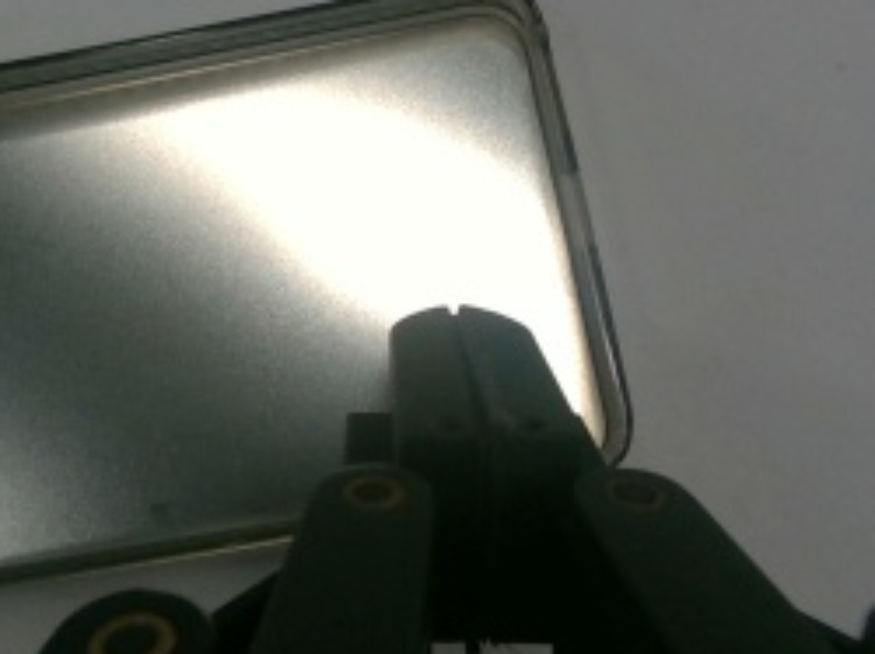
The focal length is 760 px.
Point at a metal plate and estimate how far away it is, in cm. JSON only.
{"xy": [176, 204], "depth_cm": 12.5}
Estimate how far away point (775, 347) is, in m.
0.116
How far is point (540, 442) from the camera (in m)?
0.076
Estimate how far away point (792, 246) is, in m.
0.118
